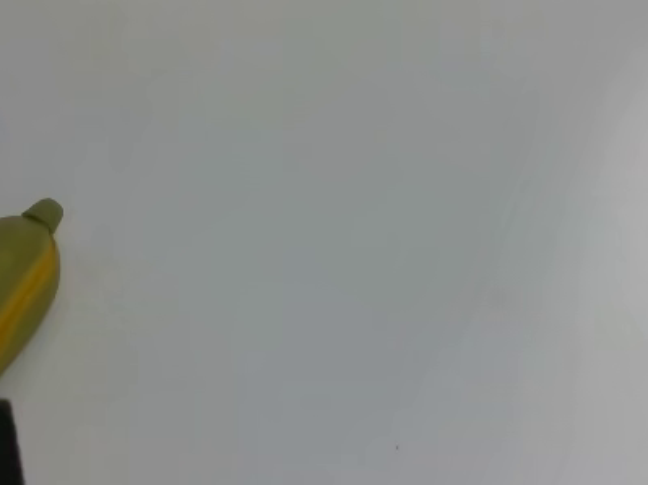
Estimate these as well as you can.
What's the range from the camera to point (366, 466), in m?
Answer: Around 0.416 metres.
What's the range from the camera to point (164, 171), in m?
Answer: Around 0.536 metres.
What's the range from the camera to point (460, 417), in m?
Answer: Around 0.429 metres.
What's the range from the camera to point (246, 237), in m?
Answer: Around 0.503 metres.
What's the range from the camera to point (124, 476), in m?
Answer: Around 0.417 metres.
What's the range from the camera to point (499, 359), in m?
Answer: Around 0.448 metres.
